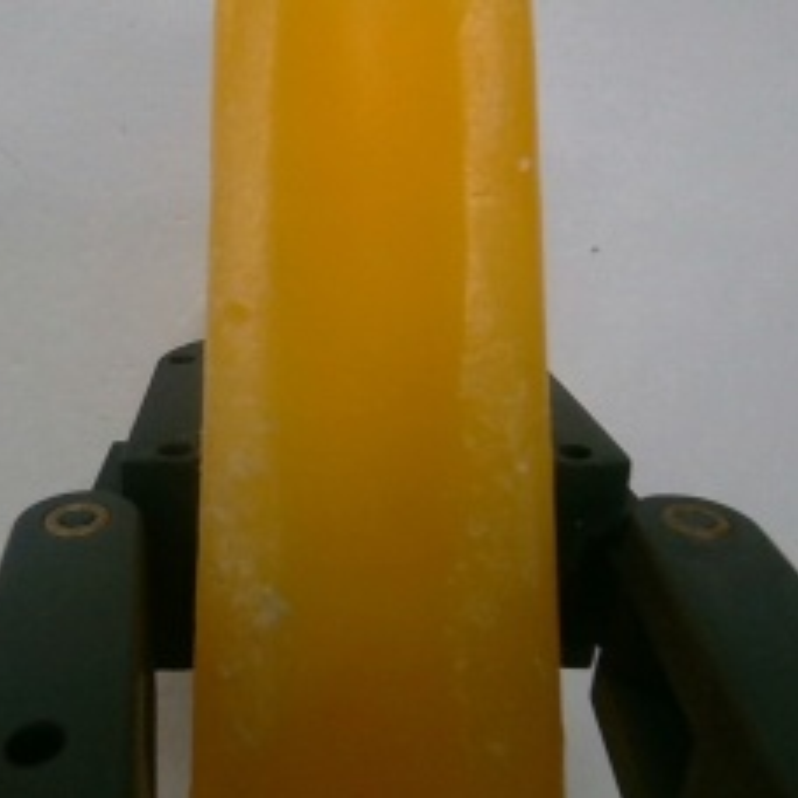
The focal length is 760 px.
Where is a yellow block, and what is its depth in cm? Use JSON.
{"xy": [379, 719], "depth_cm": 6.8}
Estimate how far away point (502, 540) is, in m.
0.07
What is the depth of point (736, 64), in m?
0.15
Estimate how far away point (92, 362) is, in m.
0.13
